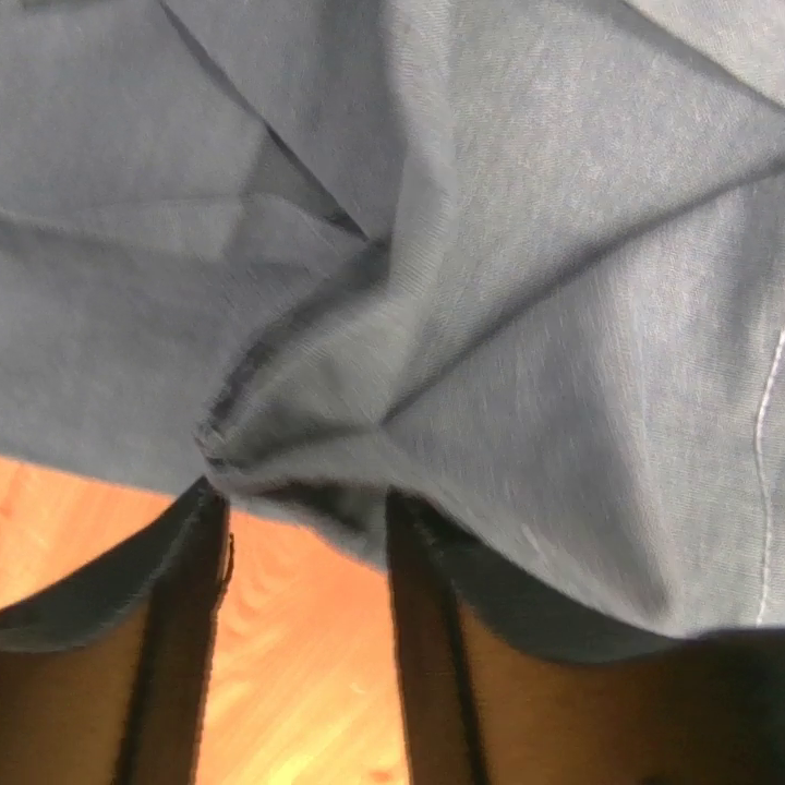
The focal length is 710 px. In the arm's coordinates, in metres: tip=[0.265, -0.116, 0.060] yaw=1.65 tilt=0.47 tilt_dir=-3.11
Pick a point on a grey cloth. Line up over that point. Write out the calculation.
Grey cloth: pixel (554, 246)
Spot straight below the gripper: (305, 453)
Offset right in the picture ≈ 0.052 m
Offset up in the picture ≈ 0.047 m
Picture right, in the arm's axes = (cos(yaw), sin(yaw)) = (cos(1.65), sin(1.65)) = (-0.079, 0.997)
Picture up, in the arm's axes = (-sin(yaw), cos(yaw)) = (-0.997, -0.079)
Move = offset right × picture right + offset up × picture up = 0.052 × (-0.079, 0.997) + 0.047 × (-0.997, -0.079) = (-0.051, 0.048) m
New position = tip + move = (0.265, -0.116) + (-0.051, 0.048) = (0.214, -0.068) m
Length of the move = √((-0.051)² + 0.048²) = 0.070 m
Lined up to begin with (within 0.02 m)? 0.070 ≥ 0.02, so no
